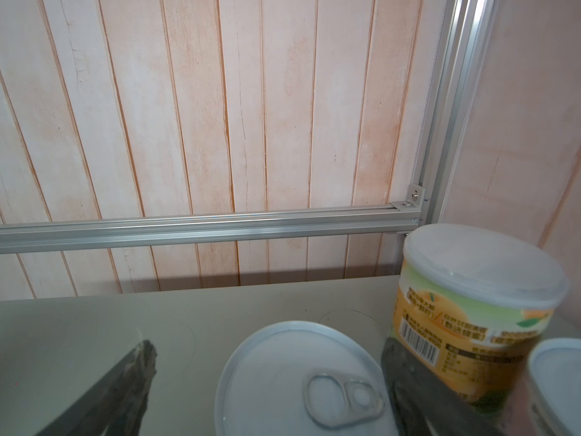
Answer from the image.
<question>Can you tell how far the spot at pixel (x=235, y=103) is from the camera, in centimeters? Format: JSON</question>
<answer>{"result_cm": 31.9}</answer>
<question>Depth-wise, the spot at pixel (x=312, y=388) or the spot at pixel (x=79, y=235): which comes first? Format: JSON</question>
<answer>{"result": "spot at pixel (x=312, y=388)"}</answer>
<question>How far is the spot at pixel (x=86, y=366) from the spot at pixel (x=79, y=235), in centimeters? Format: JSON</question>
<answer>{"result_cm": 21.9}</answer>
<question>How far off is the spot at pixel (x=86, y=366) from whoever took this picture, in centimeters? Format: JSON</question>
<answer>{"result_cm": 17.1}</answer>
